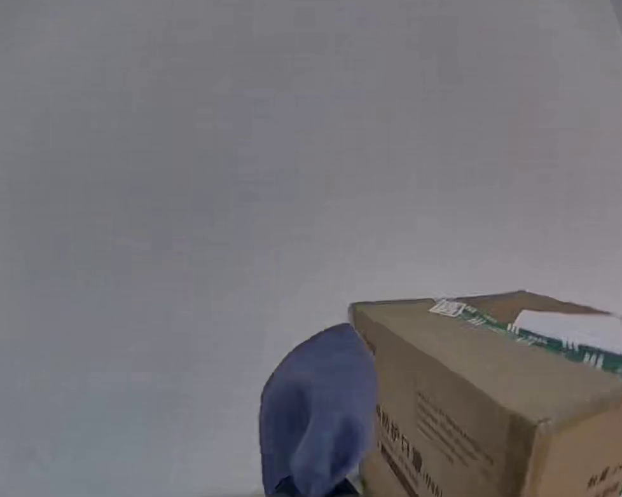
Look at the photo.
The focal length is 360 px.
Prompt: Give the depth of the point at (498, 88) relative to the camera. Roughly is fine.
Response: I'd say 35 inches.

Prompt: what is distance of the point at (23, 198) to the camera
Roughly is fine.
Response: 27 inches.

Prompt: depth of the point at (152, 386)
Roughly is fine.
Response: The camera is 30 inches from the point at (152, 386).

Prompt: Let me know the depth of the point at (359, 323). Roughly is fine.
Response: Estimated at 32 inches.

